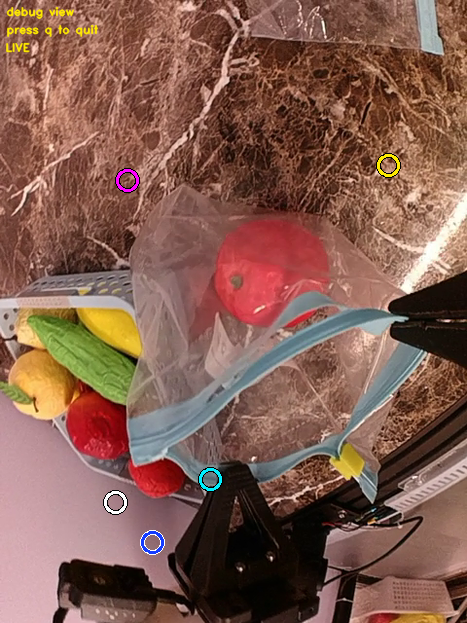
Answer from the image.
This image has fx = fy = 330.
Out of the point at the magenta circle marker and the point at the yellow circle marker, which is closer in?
The point at the yellow circle marker

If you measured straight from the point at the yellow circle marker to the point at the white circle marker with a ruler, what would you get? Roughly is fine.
~71 cm

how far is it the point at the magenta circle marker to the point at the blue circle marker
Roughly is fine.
~64 cm

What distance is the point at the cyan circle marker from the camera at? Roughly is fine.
~18 cm

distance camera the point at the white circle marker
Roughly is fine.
~58 cm

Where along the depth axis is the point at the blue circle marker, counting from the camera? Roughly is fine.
~55 cm

